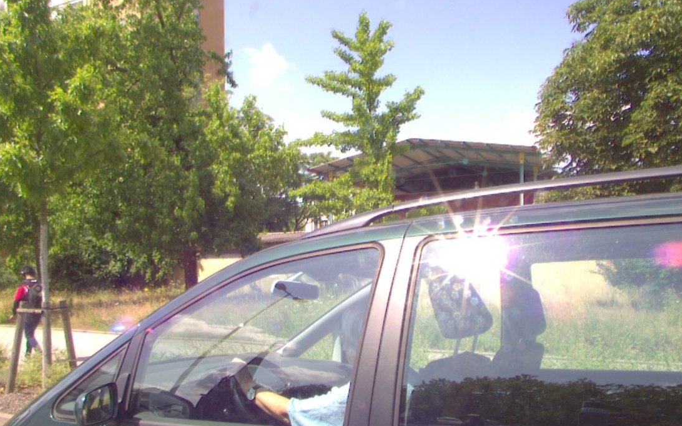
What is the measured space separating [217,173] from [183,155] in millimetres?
3977

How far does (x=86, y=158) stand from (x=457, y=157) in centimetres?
4266

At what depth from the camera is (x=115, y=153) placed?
27.3ft

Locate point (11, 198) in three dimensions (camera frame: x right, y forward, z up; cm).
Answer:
(-411, 754, 17)

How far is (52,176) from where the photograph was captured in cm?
820

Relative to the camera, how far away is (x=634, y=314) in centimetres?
135

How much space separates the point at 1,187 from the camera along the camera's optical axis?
7.47 meters

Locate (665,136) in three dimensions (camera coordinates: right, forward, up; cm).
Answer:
(692, 1382, 153)

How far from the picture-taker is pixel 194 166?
20.1m

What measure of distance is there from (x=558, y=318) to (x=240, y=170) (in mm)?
19015

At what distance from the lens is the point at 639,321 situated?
4.20ft

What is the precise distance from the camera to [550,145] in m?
13.9

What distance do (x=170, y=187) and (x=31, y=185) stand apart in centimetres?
1214

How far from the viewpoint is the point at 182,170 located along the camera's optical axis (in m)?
19.4

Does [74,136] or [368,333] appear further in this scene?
[74,136]

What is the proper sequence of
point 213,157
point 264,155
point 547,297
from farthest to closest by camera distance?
1. point 213,157
2. point 264,155
3. point 547,297

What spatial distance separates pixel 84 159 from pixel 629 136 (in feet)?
36.7

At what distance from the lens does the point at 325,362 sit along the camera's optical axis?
3228mm

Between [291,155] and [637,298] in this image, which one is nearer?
[637,298]

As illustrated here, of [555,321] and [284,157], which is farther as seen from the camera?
[284,157]

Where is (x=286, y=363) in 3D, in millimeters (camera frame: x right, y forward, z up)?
(-305, 3383, -814)

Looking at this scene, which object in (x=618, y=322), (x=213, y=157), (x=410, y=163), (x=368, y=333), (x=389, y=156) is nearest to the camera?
(x=618, y=322)

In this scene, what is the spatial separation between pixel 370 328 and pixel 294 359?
1554mm
